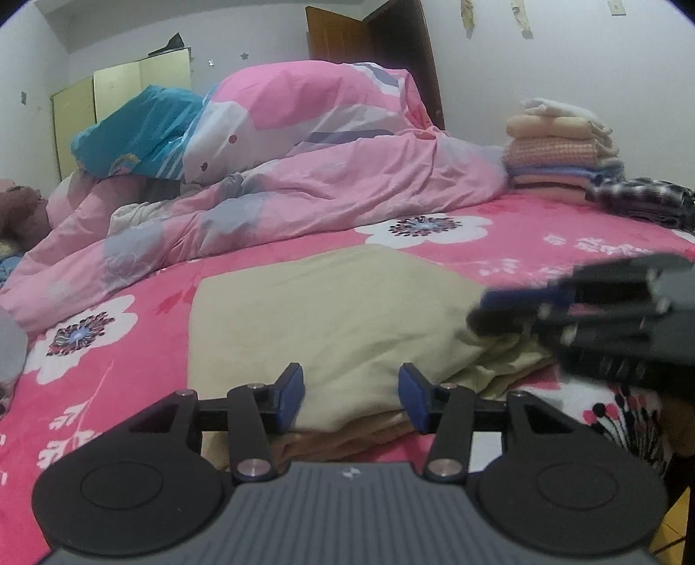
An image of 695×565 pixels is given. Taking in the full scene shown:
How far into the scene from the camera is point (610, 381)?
0.102 meters

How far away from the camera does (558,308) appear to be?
14.2 centimetres

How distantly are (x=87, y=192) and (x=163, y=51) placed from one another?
1648 millimetres

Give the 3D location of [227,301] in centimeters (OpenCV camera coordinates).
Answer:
(-8.9, 0.2, 22.7)

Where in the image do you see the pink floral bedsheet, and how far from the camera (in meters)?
(543,244), 0.387 meters

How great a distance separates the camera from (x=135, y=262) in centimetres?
53.0

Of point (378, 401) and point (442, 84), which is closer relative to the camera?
point (378, 401)

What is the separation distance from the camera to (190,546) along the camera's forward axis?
1.41 inches

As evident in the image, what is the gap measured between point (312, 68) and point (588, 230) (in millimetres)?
747

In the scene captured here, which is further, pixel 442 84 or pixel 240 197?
pixel 442 84

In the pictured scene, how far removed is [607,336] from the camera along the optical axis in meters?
0.104

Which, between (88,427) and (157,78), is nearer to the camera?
(88,427)

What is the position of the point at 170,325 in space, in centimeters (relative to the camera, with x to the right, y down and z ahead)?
(-21.3, 3.2, 34.6)

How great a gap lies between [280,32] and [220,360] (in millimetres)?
2914

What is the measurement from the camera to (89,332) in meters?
0.361

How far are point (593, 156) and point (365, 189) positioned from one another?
0.531 metres

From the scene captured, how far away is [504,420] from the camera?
85 millimetres

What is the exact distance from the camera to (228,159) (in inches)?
26.87
